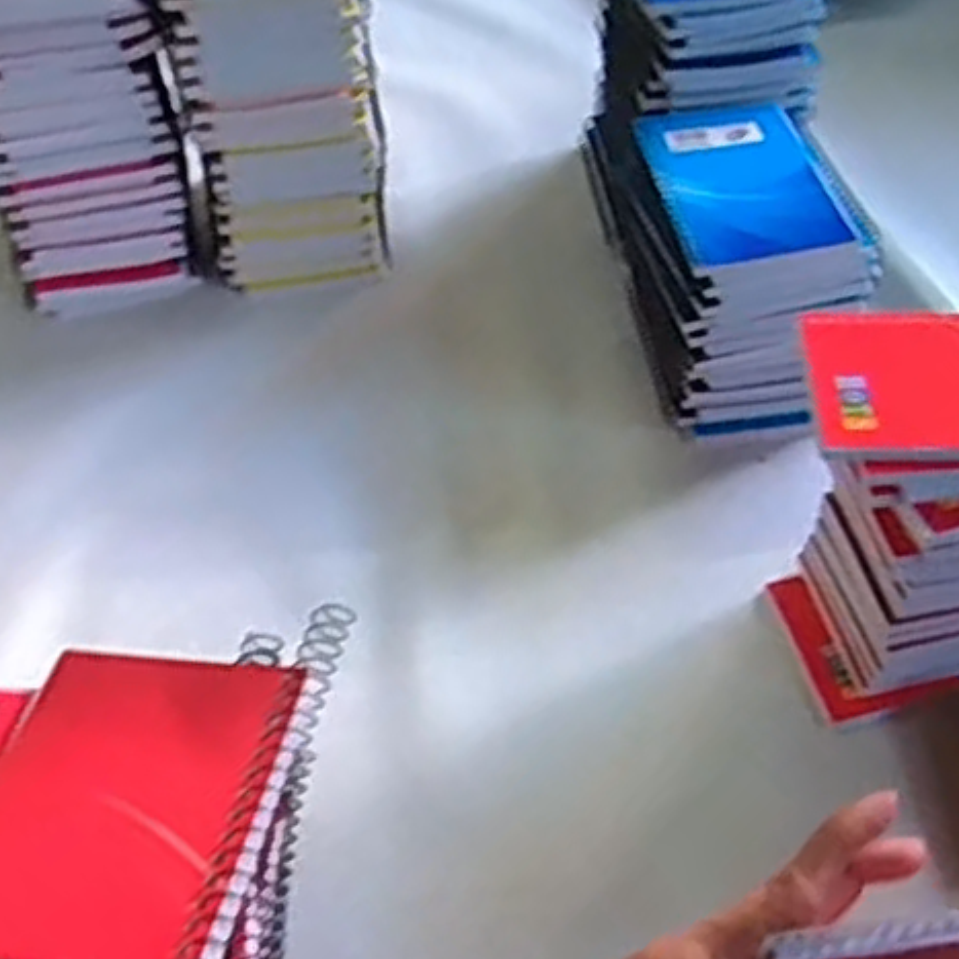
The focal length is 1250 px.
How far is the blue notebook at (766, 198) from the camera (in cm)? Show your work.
Endpoints: (633, 124), (872, 271)
Real size: about 14.0 cm
Apparent size = sqrt((872 - 633)^2 + (271 - 124)^2) = 281 px
Distance = focal length * real size / apparent size = 1250 * 14.0 / 281 = 62.3 cm
